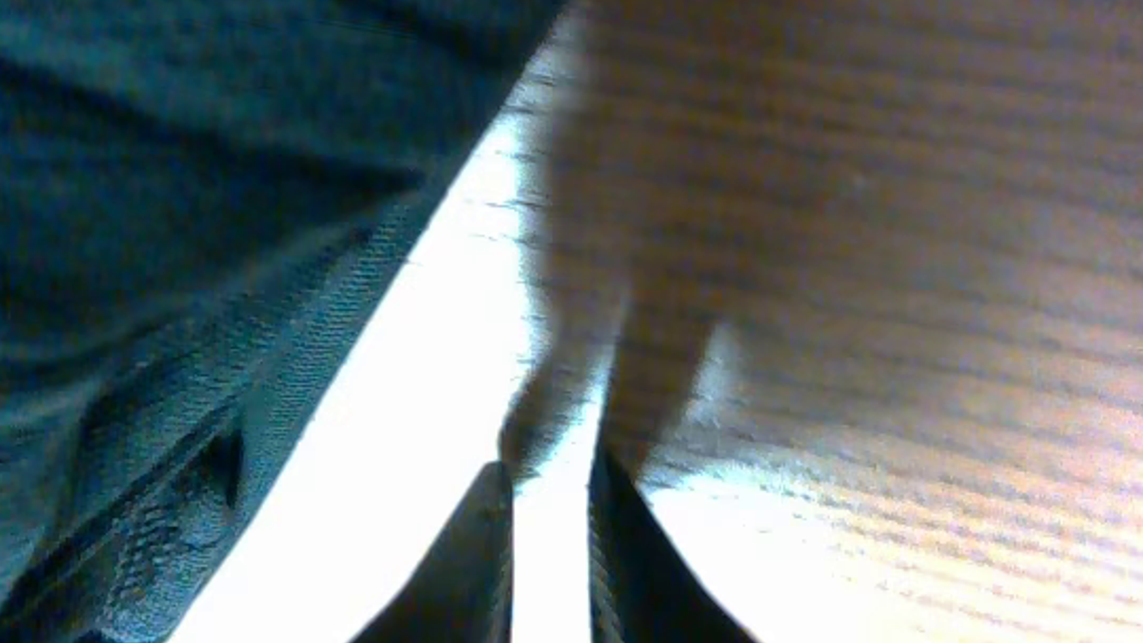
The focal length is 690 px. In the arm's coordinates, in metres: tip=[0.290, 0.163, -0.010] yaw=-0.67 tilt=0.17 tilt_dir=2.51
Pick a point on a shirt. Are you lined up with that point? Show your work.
Shirt: pixel (128, 201)
Going straight down, the gripper lands at: (549, 495)
Offset right in the picture ~ -0.052 m
Offset up in the picture ~ 0.043 m
Picture right, in the arm's axes = (cos(yaw), sin(yaw)) = (cos(-0.67), sin(-0.67)) = (0.784, -0.621)
Picture up, in the arm's axes = (-sin(yaw), cos(yaw)) = (0.621, 0.784)
Move = offset right * picture right + offset up * picture up = -0.052 * (0.784, -0.621) + 0.043 * (0.621, 0.784) = (-0.014, 0.066) m
New position = tip + move = (0.290, 0.163) + (-0.014, 0.066) = (0.276, 0.229) m
Length of the move = sqrt((-0.014)**2 + 0.066**2) = 0.067 m
Lined up (within 0.02 m)? 0.067 >= 0.02, so no
